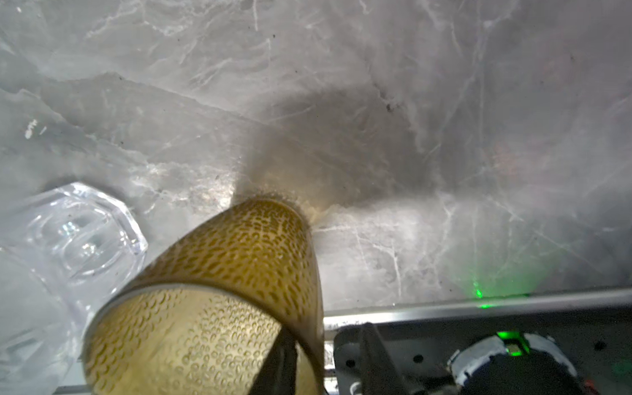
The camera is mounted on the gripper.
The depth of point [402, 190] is 5.7 inches.
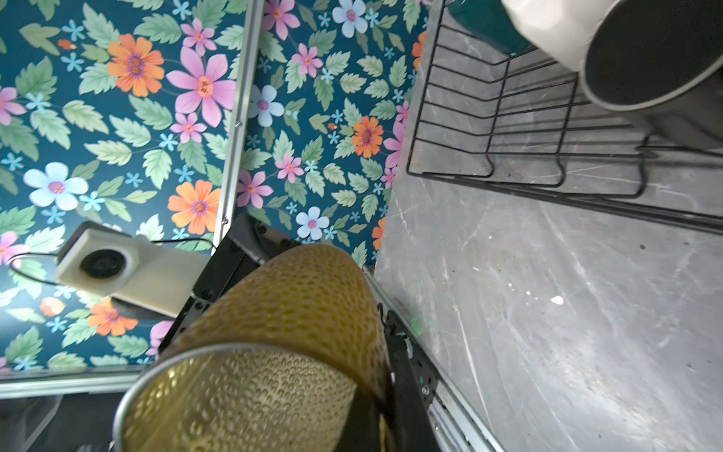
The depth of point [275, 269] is 3.9 inches.
